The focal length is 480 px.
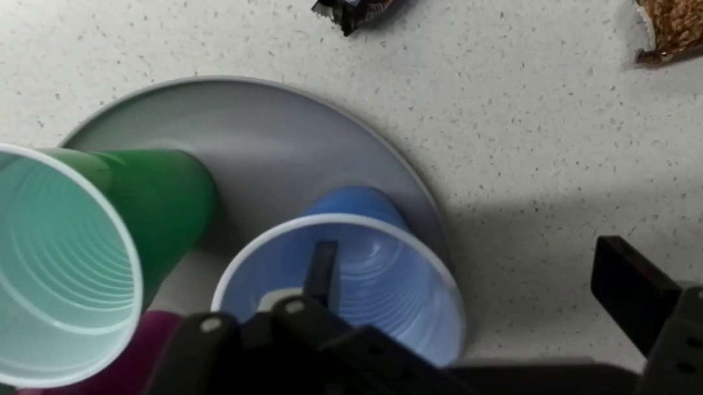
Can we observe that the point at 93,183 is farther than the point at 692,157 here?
No

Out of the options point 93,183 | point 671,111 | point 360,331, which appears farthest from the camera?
point 671,111

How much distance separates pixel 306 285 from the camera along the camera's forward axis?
128 mm

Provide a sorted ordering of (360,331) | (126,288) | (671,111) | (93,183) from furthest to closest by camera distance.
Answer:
(671,111)
(126,288)
(93,183)
(360,331)

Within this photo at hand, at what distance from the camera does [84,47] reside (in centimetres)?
27.4

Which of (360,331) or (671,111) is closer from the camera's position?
(360,331)

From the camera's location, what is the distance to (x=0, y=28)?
27.5cm

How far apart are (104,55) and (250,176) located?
0.102 meters

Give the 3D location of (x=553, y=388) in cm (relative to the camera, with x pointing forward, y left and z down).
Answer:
(8.8, -3.8, 3.6)

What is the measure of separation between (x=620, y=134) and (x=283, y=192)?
0.195 m

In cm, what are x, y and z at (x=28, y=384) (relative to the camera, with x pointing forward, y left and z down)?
(17.6, 11.6, 6.8)

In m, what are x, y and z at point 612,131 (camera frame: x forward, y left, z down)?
(0.261, -0.147, -0.037)

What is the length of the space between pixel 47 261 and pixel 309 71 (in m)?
0.156

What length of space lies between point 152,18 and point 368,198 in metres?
0.154

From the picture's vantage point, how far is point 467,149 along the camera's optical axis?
271 millimetres

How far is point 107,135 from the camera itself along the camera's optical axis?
11.14 inches

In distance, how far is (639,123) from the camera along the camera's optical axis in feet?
0.849

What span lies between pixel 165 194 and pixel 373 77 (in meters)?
0.125

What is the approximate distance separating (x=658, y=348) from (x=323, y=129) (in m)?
0.209

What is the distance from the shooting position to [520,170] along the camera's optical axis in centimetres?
27.1

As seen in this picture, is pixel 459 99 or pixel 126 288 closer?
pixel 126 288

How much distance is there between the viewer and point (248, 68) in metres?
0.269

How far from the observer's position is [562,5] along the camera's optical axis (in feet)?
0.813
